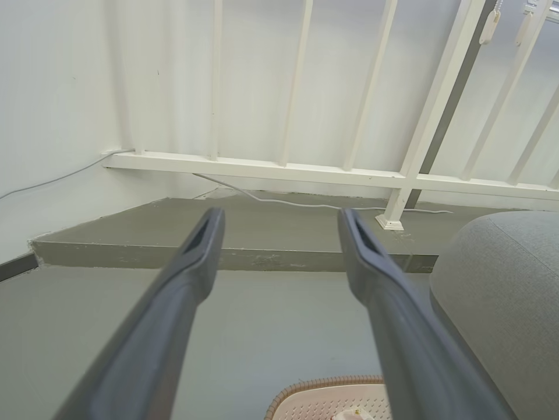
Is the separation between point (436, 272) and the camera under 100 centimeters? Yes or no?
Yes.

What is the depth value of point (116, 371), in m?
0.055 meters.

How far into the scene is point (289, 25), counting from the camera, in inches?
32.1 inches.

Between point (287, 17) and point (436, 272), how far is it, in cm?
79.1 centimeters.

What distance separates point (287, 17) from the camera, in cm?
80.2 centimeters.

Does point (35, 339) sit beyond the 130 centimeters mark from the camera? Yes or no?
No.

